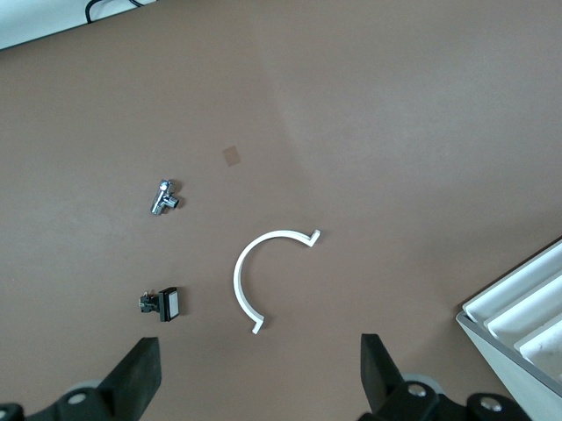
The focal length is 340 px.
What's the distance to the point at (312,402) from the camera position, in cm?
57.6
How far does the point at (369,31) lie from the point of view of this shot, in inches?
21.8
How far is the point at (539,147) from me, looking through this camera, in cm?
54.8
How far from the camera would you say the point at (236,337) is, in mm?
577
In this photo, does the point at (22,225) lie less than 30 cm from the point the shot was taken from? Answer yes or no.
No.
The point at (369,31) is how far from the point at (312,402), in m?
0.627
